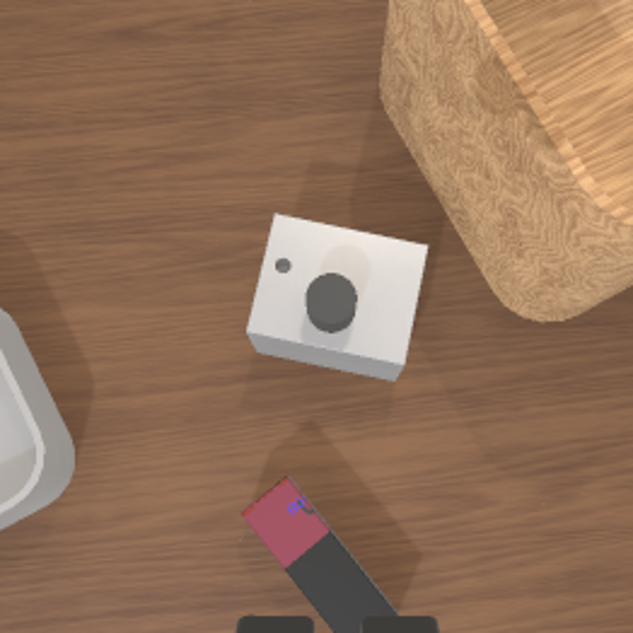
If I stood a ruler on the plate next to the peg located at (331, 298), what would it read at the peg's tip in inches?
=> 0.8
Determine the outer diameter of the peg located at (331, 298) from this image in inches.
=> 0.9
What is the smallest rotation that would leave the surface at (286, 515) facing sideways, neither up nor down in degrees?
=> 90
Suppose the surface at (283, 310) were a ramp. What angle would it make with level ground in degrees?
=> 0
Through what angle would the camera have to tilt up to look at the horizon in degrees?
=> 77
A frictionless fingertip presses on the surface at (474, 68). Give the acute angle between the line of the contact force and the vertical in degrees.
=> 90
